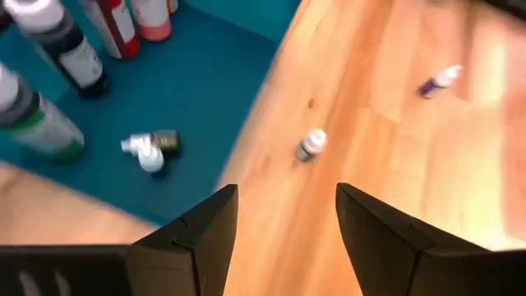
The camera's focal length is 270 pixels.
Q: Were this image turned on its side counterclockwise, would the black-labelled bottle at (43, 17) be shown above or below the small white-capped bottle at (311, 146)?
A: below
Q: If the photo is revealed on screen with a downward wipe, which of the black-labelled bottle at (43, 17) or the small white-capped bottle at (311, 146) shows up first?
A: the black-labelled bottle
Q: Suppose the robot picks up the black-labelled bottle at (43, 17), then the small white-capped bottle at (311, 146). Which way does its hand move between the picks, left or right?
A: right
